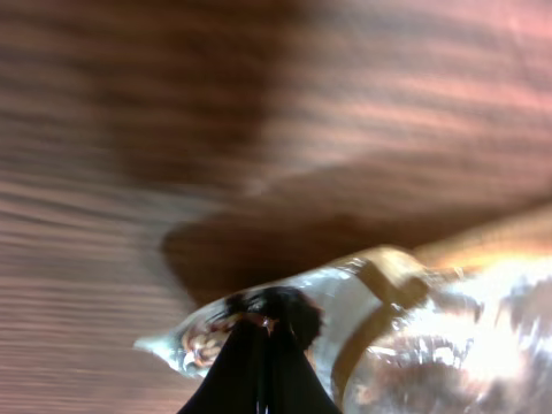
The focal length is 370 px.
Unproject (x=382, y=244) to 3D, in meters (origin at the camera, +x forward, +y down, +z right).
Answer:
(0.090, 0.009, 0.025)

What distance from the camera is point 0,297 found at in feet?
0.31

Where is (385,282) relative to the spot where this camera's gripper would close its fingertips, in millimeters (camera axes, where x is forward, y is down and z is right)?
(1, -15, 32)

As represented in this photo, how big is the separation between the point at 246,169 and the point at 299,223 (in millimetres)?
18

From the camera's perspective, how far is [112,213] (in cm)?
8.1

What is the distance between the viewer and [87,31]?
0.06 m

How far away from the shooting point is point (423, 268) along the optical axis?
0.307 ft

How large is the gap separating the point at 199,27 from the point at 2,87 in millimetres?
37

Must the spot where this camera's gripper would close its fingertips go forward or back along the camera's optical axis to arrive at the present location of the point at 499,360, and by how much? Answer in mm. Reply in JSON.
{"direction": "forward", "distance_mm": 24}

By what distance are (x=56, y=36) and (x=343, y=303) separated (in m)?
0.09

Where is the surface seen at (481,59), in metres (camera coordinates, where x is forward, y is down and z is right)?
(0.065, -0.026, 0.035)

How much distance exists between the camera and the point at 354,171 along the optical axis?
0.255 feet

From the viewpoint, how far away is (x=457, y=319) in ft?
0.34

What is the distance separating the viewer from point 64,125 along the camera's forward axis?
0.07 m

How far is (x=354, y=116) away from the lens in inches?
2.77

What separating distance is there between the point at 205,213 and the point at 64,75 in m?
0.04

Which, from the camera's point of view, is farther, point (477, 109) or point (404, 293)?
point (404, 293)

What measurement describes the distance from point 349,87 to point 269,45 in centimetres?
1.6

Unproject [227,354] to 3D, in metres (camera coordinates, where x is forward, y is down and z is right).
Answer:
(0.073, 0.029, -0.010)

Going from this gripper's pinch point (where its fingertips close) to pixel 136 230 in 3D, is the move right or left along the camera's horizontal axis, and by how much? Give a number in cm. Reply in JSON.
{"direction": "left", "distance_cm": 2.7}

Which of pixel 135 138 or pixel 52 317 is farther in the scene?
pixel 52 317

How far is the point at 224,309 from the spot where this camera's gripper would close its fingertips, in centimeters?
1.2

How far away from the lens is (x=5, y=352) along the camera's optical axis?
0.355 feet

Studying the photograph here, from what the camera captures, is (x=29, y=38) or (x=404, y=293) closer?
(x=29, y=38)

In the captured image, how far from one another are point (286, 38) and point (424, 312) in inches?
3.11
